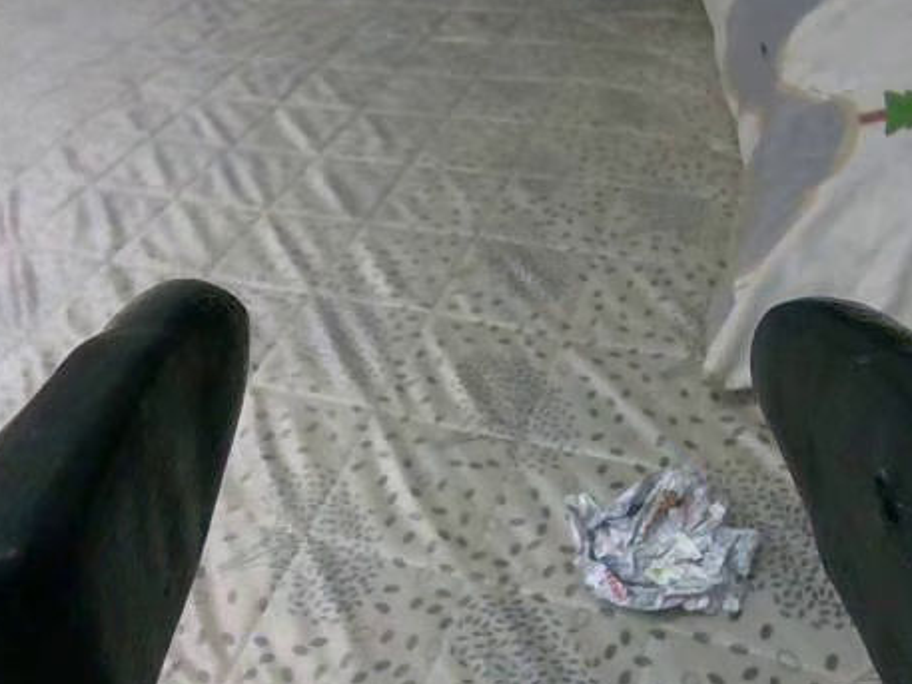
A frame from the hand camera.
Prompt: width of the wad?
Response: 3.7 inches

Prompt: Quick one: depth of the wad?
Response: 16.3 inches

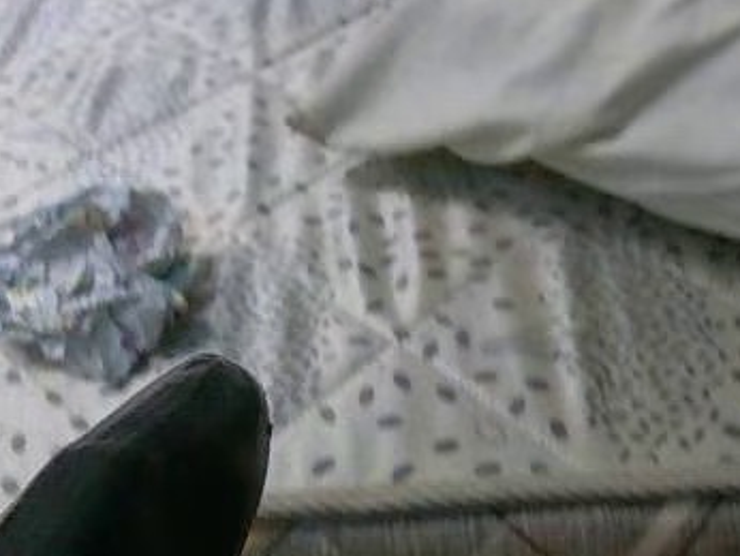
Prompt: Quick one: depth of the wad?
Response: 12.5 inches

